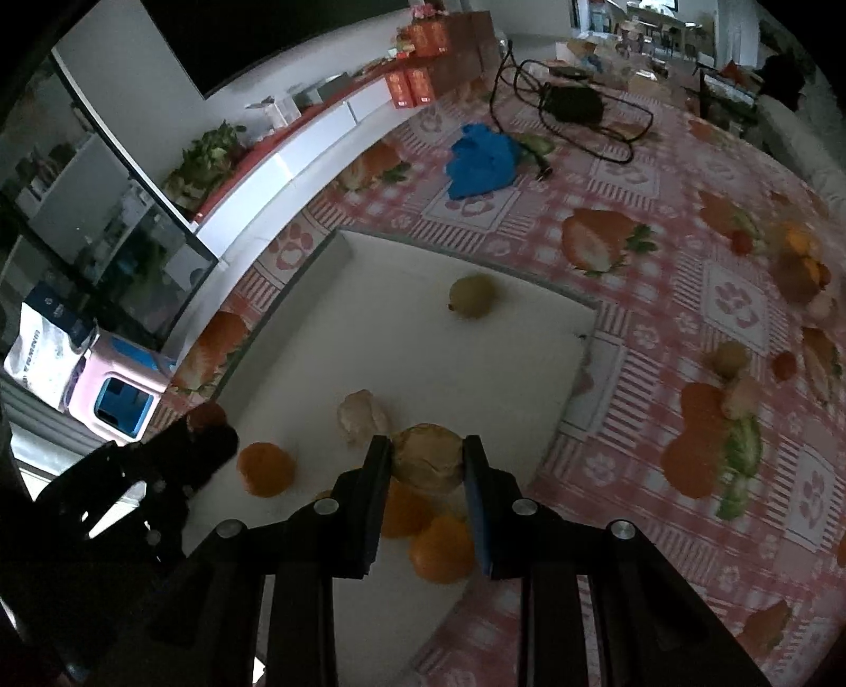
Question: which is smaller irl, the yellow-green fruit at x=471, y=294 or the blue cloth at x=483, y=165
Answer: The yellow-green fruit.

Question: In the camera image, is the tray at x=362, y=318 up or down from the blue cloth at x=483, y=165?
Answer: Down.

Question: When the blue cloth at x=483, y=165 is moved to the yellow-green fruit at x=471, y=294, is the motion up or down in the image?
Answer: Down.

